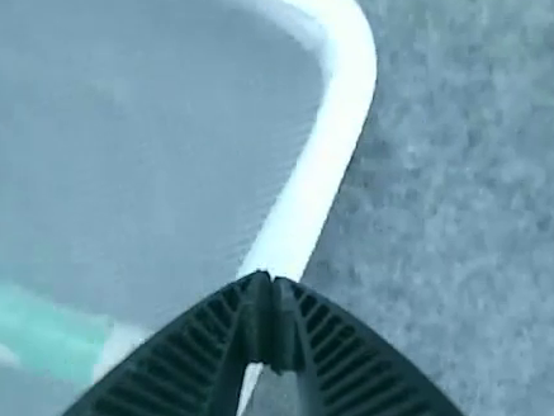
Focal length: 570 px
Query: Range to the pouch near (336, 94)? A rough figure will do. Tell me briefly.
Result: Close to 141 millimeters.
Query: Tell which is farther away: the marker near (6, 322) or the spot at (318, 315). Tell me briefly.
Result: Probably the marker near (6, 322).
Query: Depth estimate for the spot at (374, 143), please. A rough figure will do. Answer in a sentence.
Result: It's roughly 147 millimeters from the lens.
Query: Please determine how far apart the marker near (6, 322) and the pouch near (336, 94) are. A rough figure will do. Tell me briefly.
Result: Approximately 110 millimeters.
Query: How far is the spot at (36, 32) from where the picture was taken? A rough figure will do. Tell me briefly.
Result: Close to 150 millimeters.
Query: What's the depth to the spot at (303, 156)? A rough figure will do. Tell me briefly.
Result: Somewhere near 146 millimeters.
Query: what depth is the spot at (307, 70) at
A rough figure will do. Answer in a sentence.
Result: The depth is 144 millimeters.
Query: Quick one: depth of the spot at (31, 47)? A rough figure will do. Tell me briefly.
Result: About 151 millimeters from the camera.
